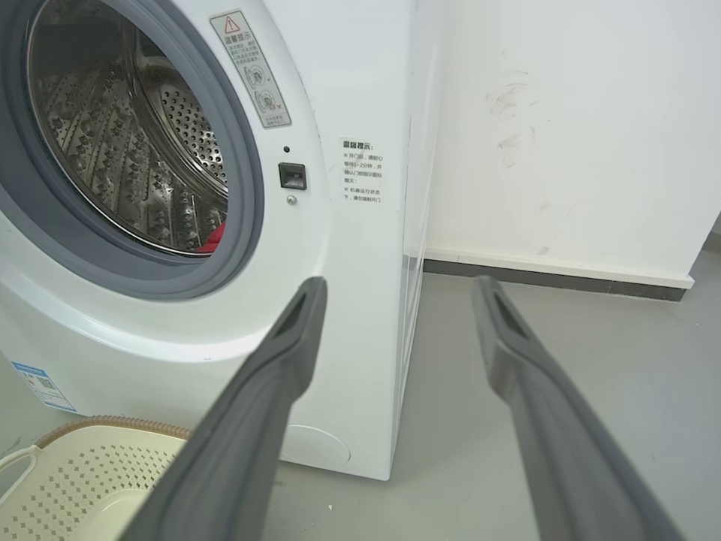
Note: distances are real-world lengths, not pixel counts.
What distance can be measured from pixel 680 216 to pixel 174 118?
110.6 centimetres

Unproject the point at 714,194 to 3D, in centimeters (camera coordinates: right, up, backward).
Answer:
(77.6, 16.8, -72.5)

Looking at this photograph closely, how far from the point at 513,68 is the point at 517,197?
28.3 centimetres

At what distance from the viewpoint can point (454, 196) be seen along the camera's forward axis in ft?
2.948

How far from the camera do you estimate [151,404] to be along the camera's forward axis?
1.878 ft

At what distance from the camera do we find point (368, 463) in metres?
0.537

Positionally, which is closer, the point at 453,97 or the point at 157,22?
the point at 157,22

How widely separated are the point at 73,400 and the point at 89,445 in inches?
5.81

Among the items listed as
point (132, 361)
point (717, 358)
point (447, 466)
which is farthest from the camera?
point (717, 358)

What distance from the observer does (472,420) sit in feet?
2.158

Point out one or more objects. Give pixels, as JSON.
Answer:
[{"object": "clothes", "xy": [213, 237]}]

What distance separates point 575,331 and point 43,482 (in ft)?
3.199

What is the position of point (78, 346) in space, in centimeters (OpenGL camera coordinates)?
(-37.9, -10.2, -52.5)

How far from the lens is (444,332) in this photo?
847 mm

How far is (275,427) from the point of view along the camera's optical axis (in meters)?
0.077

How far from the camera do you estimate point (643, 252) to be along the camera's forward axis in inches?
33.02

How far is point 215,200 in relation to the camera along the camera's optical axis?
75.8 cm

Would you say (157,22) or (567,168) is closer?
(157,22)
